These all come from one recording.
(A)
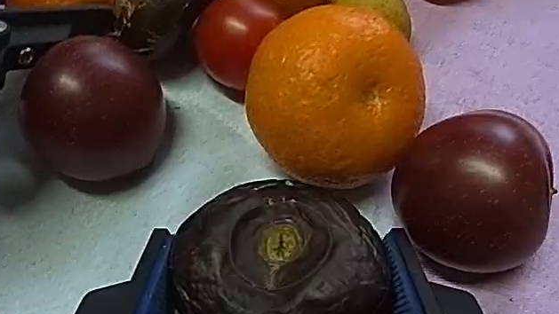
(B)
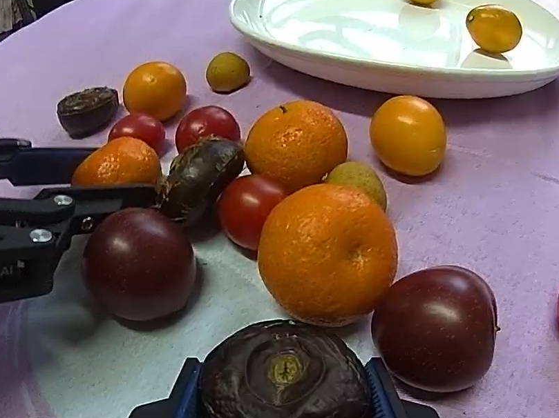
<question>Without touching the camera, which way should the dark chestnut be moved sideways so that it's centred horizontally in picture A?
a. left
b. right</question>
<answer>a</answer>
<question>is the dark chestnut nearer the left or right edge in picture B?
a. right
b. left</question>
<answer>a</answer>
